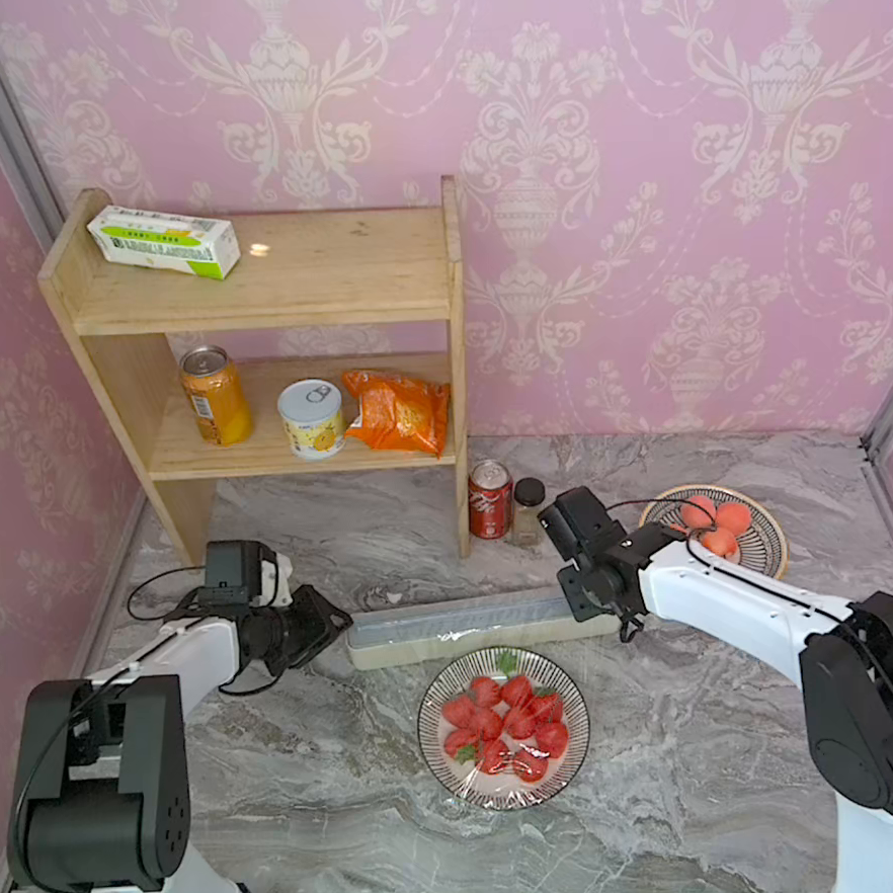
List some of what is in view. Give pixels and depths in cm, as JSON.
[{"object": "orange drink can", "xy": [218, 391], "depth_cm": 85.5}, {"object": "white yellow cup container", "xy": [314, 415], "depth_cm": 88.0}, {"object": "wooden two-tier shelf", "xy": [120, 317], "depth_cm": 74.5}, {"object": "orange snack bag", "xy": [394, 414], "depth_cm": 89.8}]
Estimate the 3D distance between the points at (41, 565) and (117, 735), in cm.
54.4
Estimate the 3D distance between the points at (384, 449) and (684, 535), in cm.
39.3
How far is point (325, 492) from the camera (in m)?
1.17
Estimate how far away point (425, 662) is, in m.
0.93
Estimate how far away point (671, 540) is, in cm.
68.8
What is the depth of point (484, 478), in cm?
103.7
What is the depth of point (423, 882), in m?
0.82
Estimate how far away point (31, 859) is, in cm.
45.9
